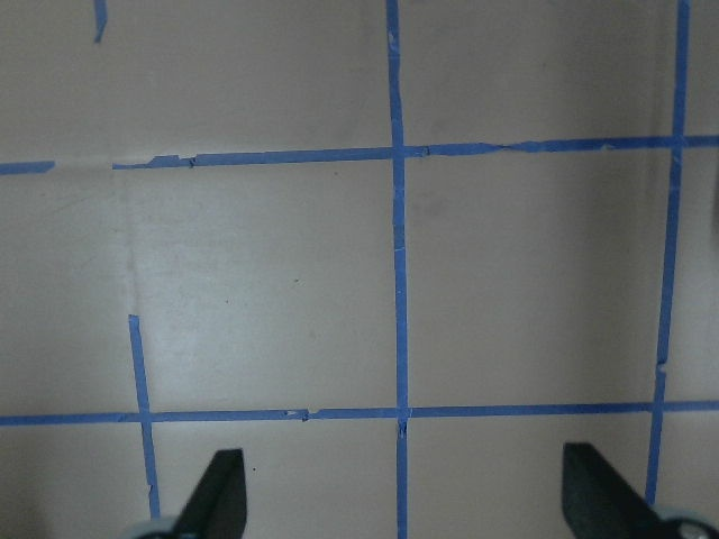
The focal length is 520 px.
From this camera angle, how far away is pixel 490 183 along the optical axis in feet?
1.490

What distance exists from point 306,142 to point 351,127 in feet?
0.133

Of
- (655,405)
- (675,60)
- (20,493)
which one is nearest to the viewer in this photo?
(675,60)

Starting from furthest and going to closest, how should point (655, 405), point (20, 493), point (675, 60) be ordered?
1. point (20, 493)
2. point (655, 405)
3. point (675, 60)

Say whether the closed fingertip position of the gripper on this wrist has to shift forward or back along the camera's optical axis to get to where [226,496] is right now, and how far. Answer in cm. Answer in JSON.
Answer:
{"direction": "back", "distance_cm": 3.4}

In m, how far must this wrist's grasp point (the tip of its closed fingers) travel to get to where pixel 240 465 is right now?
0.049

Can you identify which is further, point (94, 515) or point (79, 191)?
point (94, 515)

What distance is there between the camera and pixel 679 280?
0.466 metres

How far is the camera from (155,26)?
17.15 inches

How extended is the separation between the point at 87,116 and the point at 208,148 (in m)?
0.108

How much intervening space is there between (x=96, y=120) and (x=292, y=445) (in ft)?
1.130

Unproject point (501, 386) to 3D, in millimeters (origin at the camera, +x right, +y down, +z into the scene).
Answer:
(131, 110, 489)

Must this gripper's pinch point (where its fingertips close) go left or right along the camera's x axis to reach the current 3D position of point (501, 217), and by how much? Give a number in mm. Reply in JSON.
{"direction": "right", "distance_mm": 111}

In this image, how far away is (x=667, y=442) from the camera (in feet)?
1.624

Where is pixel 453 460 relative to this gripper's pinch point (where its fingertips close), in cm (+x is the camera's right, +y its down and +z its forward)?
(7.6, 12.7, 34.3)

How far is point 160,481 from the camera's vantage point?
0.515 m

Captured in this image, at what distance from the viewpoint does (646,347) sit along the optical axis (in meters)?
0.478

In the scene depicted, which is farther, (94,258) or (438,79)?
(94,258)

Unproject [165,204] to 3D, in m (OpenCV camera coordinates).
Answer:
(-0.174, -0.057, 0.464)

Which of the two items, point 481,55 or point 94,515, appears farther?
point 94,515

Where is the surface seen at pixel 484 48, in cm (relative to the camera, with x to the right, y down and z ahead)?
(10.2, -18.3, 43.3)

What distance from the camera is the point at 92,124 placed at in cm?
45.2

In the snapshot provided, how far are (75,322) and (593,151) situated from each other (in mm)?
490

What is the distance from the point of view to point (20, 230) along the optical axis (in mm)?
471

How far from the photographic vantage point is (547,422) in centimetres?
49.4

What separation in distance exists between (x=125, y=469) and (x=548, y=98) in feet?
1.719

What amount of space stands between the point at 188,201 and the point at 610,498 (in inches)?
16.51
